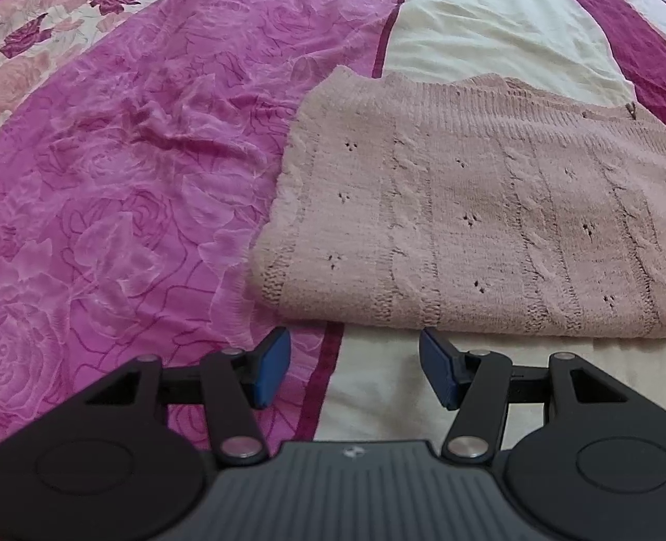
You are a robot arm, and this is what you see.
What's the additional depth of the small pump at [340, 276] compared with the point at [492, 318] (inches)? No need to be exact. Not in frame.
Straight-line distance, the point at [224, 387] to the point at [617, 225] (inches)? No need to be exact. 9 inches.
Say the depth of the point at [572, 39]. Give it in inches. No need to be exact. 14 inches.
Locate a striped bedspread with one point. [105, 212]
